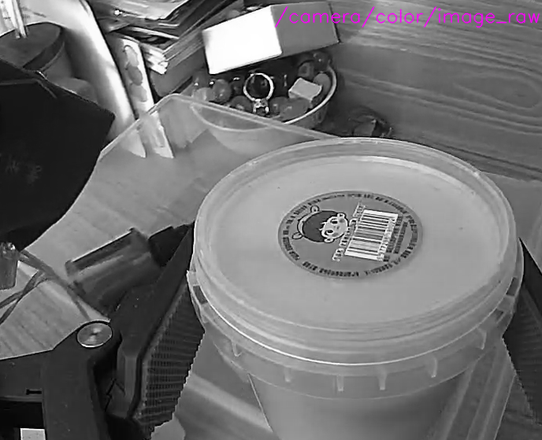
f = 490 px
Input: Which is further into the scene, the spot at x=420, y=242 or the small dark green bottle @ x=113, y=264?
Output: small dark green bottle @ x=113, y=264
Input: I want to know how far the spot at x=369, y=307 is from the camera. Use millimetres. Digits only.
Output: 84
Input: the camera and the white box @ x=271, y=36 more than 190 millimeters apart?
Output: yes
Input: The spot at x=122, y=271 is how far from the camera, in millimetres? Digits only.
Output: 280
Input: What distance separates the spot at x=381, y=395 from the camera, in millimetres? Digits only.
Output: 81
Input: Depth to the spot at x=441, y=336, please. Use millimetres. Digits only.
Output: 79
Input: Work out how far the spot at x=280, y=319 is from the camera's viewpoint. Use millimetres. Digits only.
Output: 83
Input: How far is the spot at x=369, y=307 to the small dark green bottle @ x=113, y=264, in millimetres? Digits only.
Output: 225
